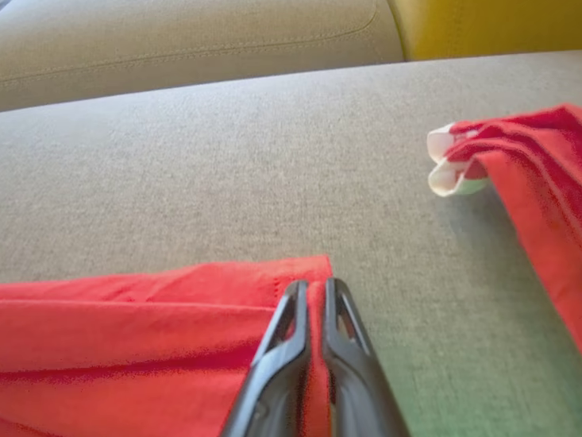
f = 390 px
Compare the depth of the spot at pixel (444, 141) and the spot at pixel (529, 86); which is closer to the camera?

the spot at pixel (444, 141)

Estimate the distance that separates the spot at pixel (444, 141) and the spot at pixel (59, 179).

~7.6 inches

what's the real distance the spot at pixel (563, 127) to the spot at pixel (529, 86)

~5.9 inches

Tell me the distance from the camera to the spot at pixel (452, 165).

~5.7 inches

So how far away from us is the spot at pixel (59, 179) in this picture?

~8.3 inches

